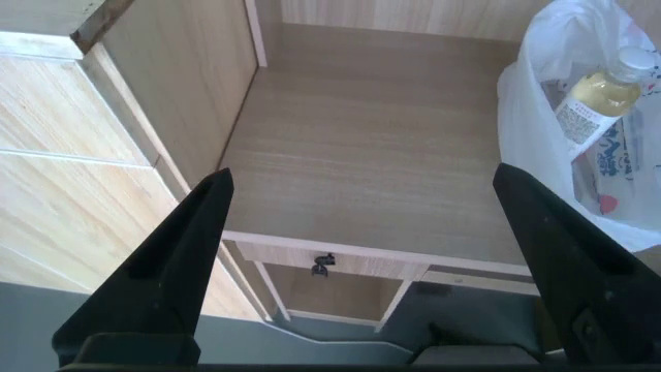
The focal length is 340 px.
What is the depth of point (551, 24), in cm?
47.8
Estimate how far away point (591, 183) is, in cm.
46.5
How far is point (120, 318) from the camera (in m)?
0.074
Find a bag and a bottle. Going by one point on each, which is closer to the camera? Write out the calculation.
Bag: at (579, 31), depth ≈ 49.5 cm
Bottle: at (604, 93), depth ≈ 38.1 cm
Depths: 38.1 < 49.5
Closer: bottle
